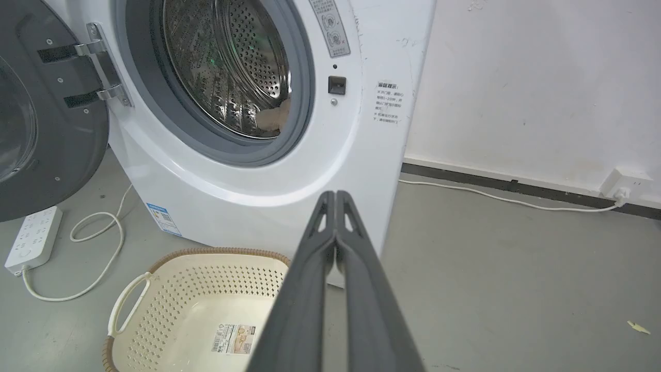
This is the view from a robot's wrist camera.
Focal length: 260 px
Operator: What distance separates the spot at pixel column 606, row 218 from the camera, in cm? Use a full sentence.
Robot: The spot at pixel column 606, row 218 appears at a camera distance of 76.2 centimeters.
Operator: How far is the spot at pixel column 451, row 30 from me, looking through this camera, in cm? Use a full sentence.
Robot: The distance between the lens and the spot at pixel column 451, row 30 is 66.1 centimeters.
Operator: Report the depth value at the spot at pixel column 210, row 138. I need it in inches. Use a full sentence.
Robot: The spot at pixel column 210, row 138 is at a depth of 19.6 inches.
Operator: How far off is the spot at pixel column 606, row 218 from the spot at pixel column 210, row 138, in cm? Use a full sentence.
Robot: From the spot at pixel column 210, row 138 to the spot at pixel column 606, row 218 it is 117.0 centimeters.
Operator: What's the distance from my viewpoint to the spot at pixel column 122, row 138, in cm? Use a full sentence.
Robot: From the lens, the spot at pixel column 122, row 138 is about 50.7 centimeters away.
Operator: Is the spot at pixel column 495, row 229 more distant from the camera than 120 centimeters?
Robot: no
